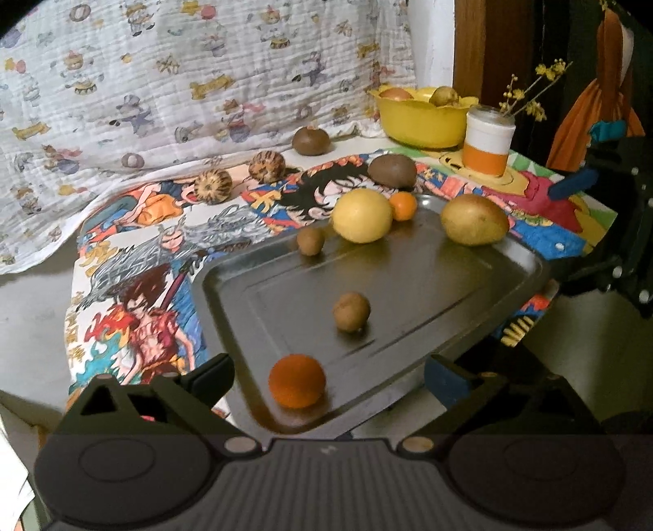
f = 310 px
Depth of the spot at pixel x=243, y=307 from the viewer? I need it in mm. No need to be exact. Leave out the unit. 245
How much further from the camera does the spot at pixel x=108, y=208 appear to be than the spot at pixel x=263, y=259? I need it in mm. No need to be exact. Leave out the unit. 79
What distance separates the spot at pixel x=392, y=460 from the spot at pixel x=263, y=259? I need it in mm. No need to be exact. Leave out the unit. 254
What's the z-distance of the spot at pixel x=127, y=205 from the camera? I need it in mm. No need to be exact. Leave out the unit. 376
